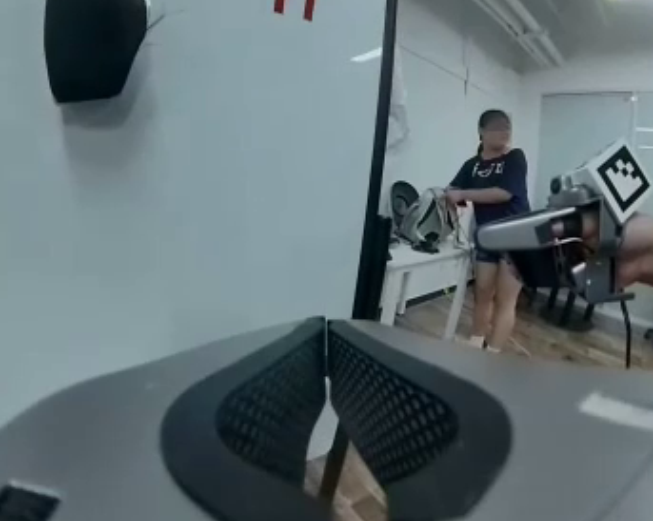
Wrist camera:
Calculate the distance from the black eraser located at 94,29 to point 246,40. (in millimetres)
Around 139 mm
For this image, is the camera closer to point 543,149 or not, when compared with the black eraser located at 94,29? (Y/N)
N
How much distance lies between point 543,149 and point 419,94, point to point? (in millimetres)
Around 1913 mm
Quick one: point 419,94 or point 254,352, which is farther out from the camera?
Point 419,94
